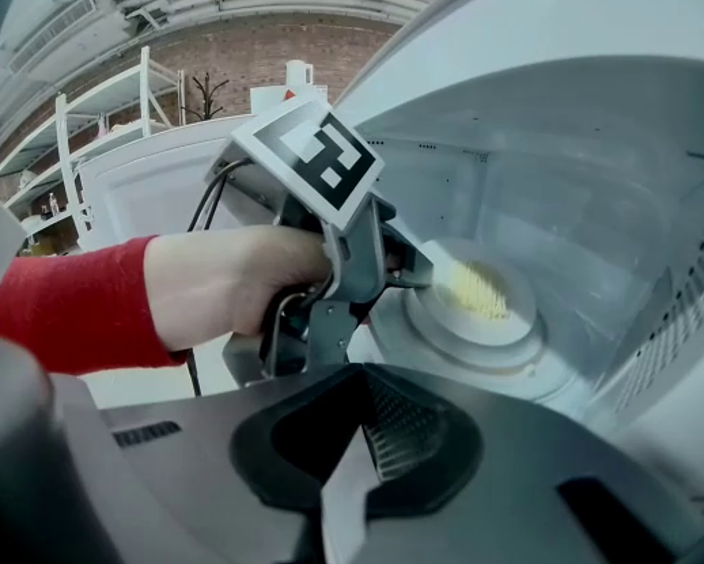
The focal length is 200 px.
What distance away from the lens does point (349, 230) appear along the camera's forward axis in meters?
0.105

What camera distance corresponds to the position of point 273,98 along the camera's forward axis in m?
1.107

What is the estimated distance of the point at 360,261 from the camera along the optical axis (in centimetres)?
11.0

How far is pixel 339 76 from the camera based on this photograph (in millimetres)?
1514

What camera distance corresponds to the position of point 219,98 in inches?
55.31

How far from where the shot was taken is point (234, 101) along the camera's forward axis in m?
1.459

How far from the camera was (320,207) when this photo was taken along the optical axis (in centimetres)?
9.4
